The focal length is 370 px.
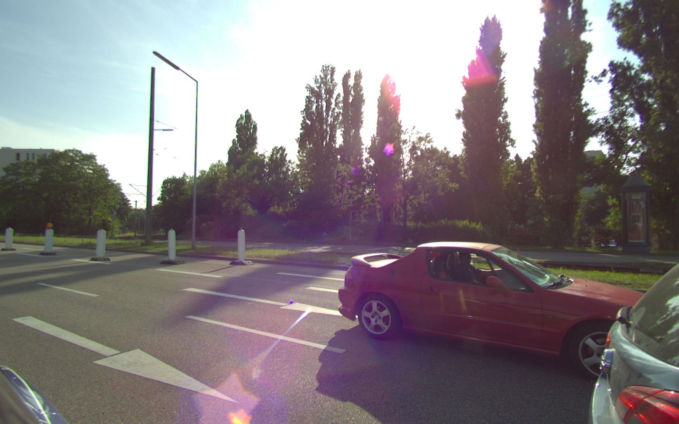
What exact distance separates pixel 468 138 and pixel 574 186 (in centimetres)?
1211

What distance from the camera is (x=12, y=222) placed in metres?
60.6

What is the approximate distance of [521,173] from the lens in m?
64.1

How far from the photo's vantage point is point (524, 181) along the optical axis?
6329 cm

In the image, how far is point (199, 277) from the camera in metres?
10.4

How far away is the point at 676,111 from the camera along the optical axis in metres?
29.1

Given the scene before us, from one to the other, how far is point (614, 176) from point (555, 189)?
22.1 feet

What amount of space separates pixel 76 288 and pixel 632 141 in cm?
3903

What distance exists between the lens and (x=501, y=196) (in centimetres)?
4417

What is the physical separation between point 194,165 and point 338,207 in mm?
20561

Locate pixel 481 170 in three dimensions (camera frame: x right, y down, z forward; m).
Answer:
(16.05, -4.54, 42.56)

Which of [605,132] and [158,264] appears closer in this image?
[158,264]

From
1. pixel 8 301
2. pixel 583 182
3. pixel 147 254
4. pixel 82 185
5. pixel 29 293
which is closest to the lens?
pixel 8 301

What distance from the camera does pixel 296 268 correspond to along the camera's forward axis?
12.5 meters

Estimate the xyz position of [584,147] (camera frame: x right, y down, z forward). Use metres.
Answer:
(23.96, -6.11, 37.08)

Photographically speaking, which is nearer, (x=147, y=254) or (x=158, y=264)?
(x=158, y=264)

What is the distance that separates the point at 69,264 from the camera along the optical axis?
13.9m

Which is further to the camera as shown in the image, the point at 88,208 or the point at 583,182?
the point at 88,208

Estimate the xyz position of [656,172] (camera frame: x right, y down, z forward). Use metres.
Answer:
(24.39, -2.92, 29.33)

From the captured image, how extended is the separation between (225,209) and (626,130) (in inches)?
1755

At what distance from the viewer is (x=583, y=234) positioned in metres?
41.3

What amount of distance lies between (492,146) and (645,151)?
13843 mm

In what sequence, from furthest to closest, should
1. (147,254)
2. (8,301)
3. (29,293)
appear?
1. (147,254)
2. (29,293)
3. (8,301)
